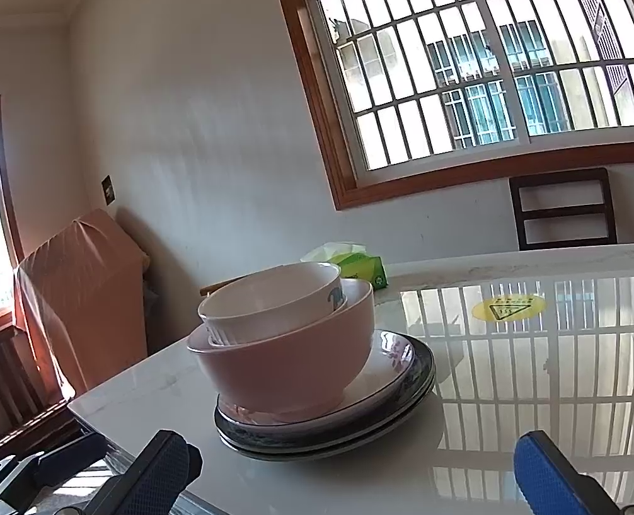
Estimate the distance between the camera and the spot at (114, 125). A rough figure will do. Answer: 8 ft
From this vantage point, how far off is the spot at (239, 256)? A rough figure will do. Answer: 6 ft
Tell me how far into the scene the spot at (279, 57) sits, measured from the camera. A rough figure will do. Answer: 5 ft
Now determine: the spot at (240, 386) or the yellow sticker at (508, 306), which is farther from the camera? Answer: the yellow sticker at (508, 306)
